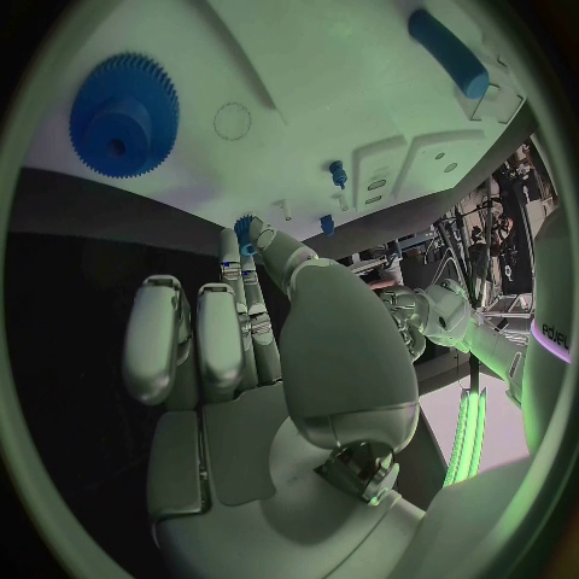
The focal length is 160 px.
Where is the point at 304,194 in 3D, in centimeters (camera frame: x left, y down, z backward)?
(-2.2, -8.6, -17.3)

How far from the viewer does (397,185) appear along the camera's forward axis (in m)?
0.172

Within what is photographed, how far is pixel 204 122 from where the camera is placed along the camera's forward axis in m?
0.068

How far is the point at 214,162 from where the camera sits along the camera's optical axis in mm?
99

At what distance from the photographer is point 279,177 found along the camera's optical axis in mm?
137

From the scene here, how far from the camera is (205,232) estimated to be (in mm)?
202

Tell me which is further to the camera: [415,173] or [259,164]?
[415,173]

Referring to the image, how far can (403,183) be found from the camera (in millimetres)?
165

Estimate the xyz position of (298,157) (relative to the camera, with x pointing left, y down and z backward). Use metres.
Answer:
(-0.011, -0.087, -0.118)

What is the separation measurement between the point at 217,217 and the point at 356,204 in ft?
0.603

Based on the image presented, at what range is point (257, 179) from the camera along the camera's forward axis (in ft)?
0.431

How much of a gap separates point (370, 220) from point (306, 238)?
140 millimetres

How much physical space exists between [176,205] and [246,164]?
7.3 centimetres

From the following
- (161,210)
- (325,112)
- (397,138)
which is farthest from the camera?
(161,210)

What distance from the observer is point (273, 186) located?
0.146 metres

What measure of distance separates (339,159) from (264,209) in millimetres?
94

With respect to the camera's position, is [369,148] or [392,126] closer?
[392,126]

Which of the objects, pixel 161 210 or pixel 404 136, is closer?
pixel 404 136

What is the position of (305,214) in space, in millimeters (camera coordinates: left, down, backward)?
(-29, -84, -219)

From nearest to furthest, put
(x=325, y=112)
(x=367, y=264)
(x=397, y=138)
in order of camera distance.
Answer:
(x=325, y=112), (x=397, y=138), (x=367, y=264)

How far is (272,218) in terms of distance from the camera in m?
0.208

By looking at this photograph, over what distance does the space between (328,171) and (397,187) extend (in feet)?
0.388

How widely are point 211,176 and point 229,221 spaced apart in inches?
2.85
